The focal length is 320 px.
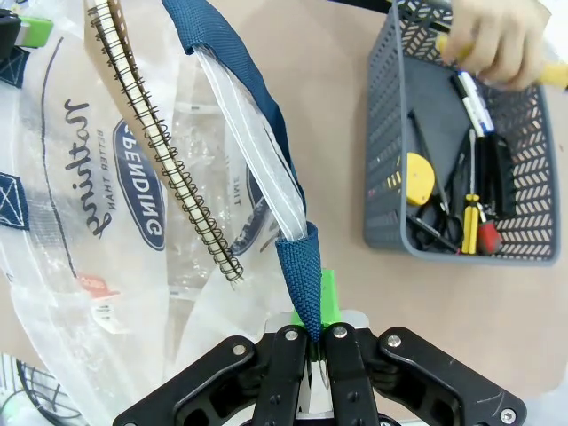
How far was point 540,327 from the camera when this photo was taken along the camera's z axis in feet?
1.271

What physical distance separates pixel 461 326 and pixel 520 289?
128 millimetres

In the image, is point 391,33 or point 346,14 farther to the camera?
point 346,14

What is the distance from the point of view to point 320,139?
1.238ft

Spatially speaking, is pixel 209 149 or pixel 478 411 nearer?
pixel 478 411

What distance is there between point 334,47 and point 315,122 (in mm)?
123

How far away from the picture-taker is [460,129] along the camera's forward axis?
38.8cm

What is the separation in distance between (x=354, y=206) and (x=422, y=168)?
0.092m

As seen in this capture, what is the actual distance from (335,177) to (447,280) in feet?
0.652

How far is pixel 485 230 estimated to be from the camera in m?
0.339

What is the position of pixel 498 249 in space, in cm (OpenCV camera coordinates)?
(26.3, 3.8, 34.5)

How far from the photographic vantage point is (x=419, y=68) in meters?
0.389

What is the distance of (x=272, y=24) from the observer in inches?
15.18

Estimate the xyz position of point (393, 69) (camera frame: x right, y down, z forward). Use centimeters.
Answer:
(10.1, -14.4, 27.7)

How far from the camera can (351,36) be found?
0.406 m

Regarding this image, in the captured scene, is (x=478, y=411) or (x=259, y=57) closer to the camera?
(x=478, y=411)

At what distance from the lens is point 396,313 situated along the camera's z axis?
0.363 meters
